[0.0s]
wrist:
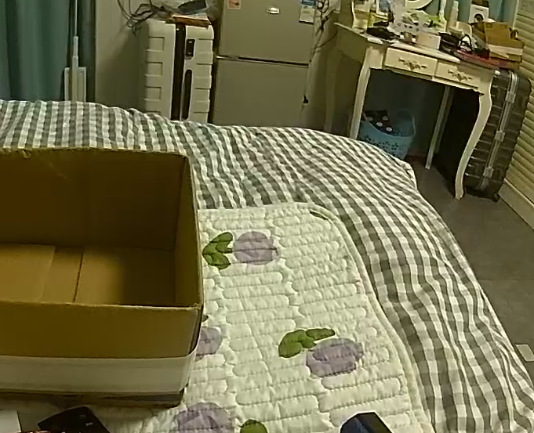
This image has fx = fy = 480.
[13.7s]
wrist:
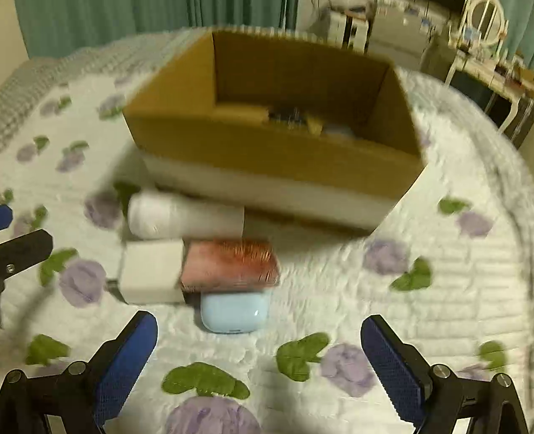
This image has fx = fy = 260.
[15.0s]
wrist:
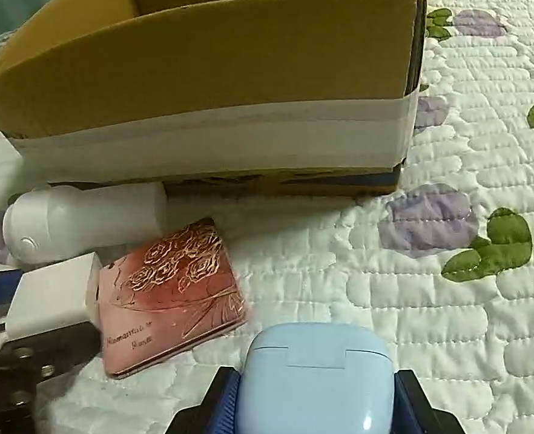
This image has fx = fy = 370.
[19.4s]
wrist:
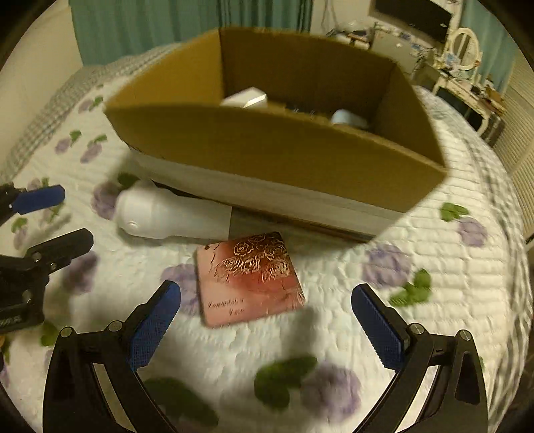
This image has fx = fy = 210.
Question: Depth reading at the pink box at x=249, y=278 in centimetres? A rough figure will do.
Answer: 14 centimetres.

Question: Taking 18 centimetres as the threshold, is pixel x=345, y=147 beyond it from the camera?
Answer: Nope.

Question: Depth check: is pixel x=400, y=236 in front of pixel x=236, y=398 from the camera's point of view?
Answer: Nope.

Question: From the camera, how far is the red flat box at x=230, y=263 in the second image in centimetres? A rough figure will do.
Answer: 19 centimetres.

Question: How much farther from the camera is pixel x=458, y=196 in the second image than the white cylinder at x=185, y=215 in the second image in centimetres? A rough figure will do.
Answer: 4 centimetres.

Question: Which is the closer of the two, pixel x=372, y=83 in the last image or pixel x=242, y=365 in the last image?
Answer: Pixel x=242, y=365 in the last image.

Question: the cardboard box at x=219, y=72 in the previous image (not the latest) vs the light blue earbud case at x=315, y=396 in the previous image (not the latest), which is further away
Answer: The cardboard box.

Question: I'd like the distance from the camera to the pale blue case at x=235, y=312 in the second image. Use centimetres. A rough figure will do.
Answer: 17 centimetres.

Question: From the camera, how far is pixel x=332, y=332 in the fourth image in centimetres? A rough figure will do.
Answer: 12 centimetres.

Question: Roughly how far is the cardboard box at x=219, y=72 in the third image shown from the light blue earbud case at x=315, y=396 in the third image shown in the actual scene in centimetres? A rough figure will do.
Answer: 11 centimetres.

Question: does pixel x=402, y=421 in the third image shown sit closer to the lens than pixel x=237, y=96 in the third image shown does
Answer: Yep.

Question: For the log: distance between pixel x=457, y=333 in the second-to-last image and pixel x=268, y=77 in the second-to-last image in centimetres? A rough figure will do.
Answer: 12 centimetres.

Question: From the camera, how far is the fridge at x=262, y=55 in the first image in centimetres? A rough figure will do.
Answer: 197 centimetres.

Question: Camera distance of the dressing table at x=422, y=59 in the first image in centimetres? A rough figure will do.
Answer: 201 centimetres.

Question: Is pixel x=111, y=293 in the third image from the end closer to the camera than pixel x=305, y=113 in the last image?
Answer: Yep.

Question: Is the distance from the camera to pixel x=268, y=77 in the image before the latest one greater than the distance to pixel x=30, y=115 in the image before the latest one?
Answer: Nope.

